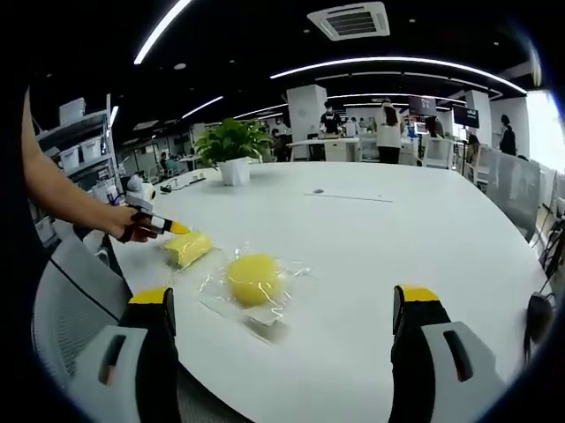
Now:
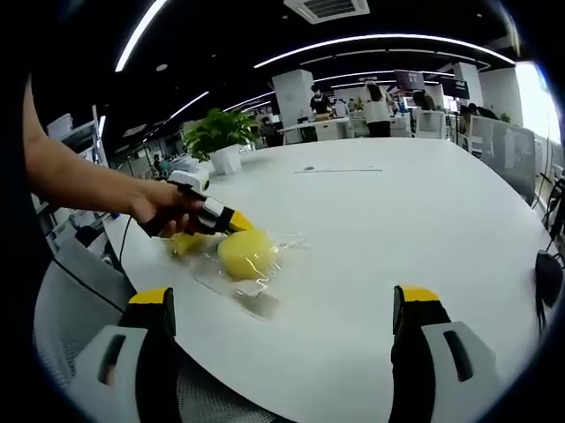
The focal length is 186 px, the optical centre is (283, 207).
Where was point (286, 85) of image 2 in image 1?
[299, 100]
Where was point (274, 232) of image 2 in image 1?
[283, 257]
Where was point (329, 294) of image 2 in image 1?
[335, 327]
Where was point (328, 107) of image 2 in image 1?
[339, 126]
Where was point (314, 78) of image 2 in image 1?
[328, 95]
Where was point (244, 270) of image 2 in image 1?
[255, 297]
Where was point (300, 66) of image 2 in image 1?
[315, 81]
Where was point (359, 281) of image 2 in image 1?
[364, 316]
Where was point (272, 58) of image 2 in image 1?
[289, 71]
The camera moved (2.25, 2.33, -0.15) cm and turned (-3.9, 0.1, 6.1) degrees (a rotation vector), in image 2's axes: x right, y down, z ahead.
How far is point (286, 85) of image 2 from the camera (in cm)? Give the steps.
Match in image 1: (299, 100)
Lens distortion: too large to triangulate
Estimated depth: about 488.7 cm
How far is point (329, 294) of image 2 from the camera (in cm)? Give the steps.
Match in image 1: (335, 327)
Lens distortion: too large to triangulate
Estimated depth: about 19.5 cm
